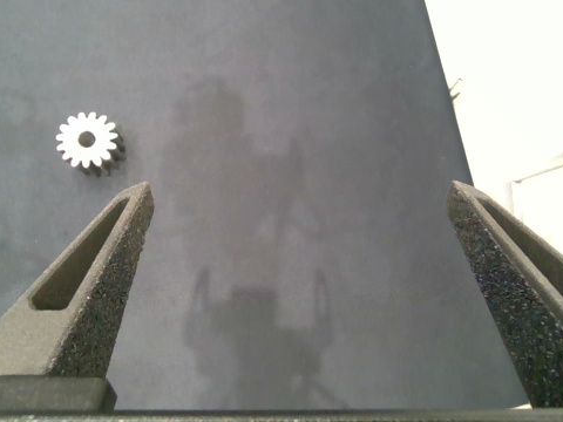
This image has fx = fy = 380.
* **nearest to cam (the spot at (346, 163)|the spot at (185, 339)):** spot at (185, 339)
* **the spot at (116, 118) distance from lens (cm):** 36
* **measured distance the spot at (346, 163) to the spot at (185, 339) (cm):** 22
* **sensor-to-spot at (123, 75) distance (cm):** 36
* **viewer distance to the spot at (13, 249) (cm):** 32
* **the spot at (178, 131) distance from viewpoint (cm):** 36
